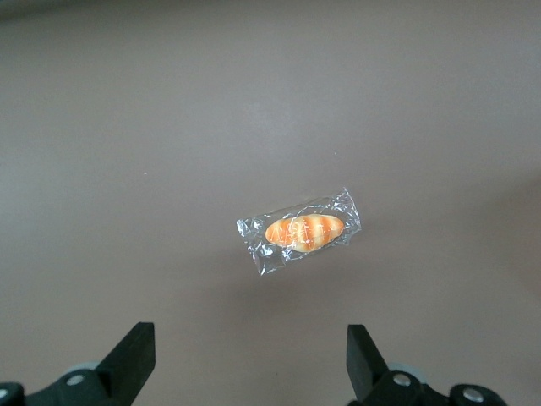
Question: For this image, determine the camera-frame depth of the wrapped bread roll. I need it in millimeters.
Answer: 538

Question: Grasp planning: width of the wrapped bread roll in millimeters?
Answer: 60

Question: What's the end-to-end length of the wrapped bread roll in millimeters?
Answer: 132

